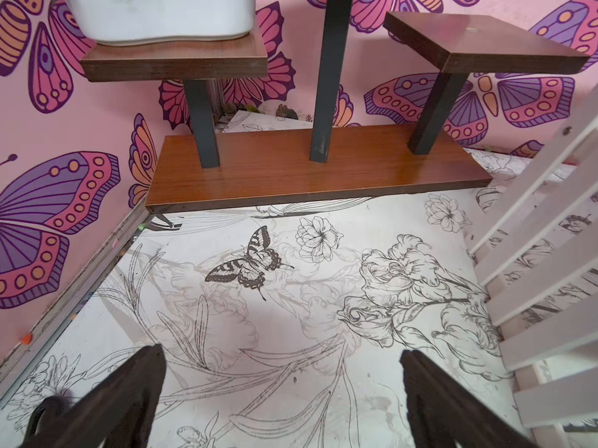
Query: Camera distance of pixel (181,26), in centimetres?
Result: 21.0
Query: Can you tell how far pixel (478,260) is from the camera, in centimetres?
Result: 29.5
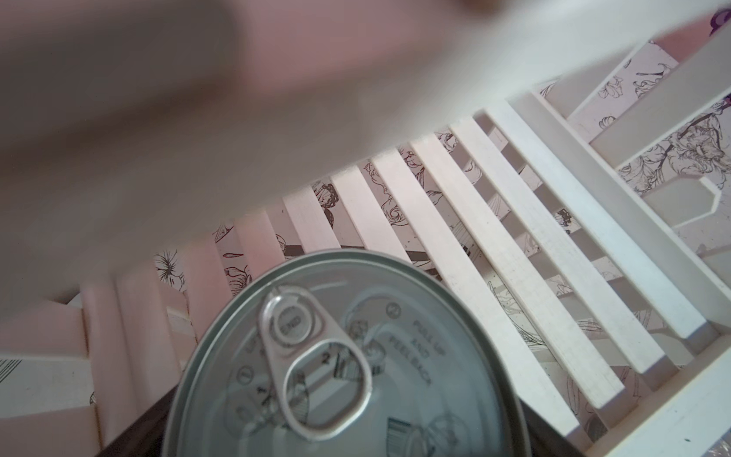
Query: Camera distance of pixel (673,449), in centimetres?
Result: 13.5
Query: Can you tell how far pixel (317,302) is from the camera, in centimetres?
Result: 6.9
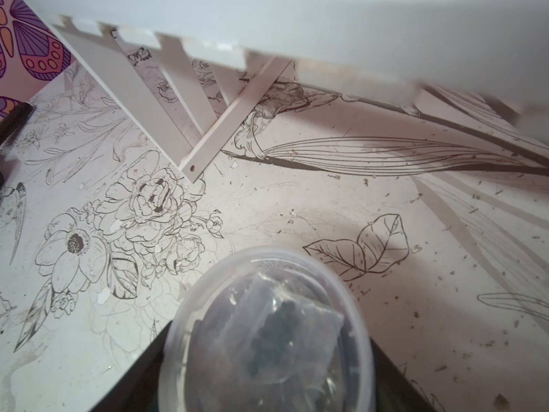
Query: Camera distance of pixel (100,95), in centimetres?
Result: 31.5
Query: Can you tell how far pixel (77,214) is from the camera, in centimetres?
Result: 22.4
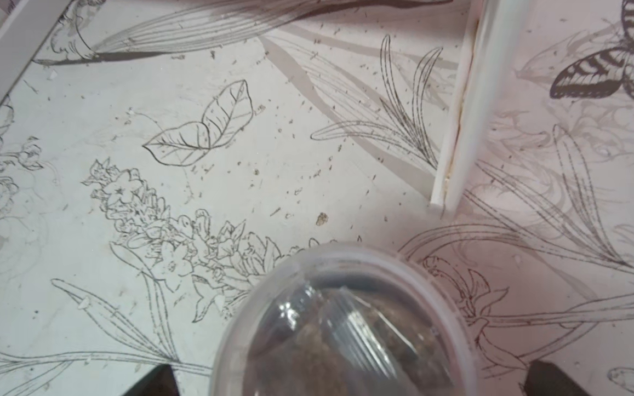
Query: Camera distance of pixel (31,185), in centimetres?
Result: 22.7
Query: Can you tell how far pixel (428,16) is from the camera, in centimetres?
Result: 20.3
